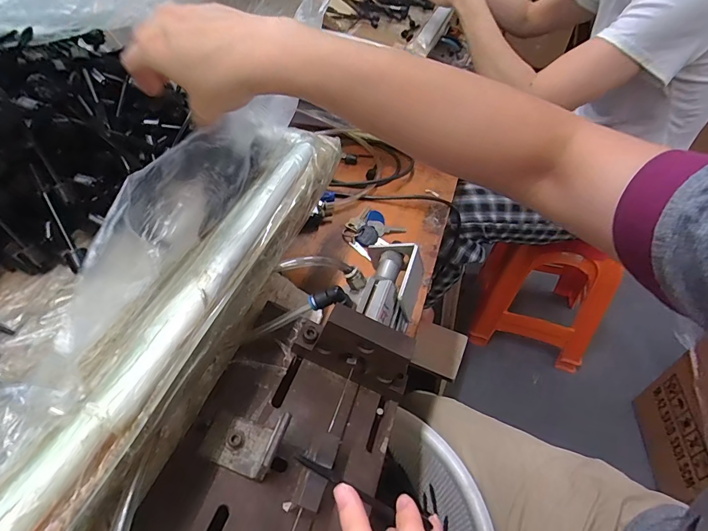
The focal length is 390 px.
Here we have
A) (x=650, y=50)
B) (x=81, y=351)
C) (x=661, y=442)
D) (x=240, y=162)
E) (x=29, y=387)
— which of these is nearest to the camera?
(x=29, y=387)

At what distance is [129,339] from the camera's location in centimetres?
24.1

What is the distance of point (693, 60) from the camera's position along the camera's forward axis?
0.618m

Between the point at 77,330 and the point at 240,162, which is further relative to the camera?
the point at 240,162

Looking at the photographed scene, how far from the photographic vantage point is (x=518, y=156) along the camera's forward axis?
263mm

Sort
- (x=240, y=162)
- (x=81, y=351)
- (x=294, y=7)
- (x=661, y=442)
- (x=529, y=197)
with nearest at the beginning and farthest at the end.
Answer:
(x=81, y=351) → (x=529, y=197) → (x=240, y=162) → (x=294, y=7) → (x=661, y=442)

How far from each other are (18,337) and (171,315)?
10.0 centimetres

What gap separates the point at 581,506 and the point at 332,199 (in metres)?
0.470

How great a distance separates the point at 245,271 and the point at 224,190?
0.086 m

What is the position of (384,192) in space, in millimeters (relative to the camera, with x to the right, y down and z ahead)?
(49, -118, 630)

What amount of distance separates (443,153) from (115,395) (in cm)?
24.7

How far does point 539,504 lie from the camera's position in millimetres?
428

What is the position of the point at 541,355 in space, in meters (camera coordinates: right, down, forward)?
(0.592, 0.284, 1.238)

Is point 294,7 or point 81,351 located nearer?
point 81,351

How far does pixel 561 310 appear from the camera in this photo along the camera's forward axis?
1.417m

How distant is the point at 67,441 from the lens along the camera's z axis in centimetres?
18.6

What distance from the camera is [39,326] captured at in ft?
0.829

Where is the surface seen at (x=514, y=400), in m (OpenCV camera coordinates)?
(0.472, 0.396, 1.154)

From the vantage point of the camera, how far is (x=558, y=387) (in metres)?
1.169

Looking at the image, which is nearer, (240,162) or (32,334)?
(32,334)

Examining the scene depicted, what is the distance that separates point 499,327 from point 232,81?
1131 mm

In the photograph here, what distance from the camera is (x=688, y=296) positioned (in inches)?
8.74

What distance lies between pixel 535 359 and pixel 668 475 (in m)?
0.404
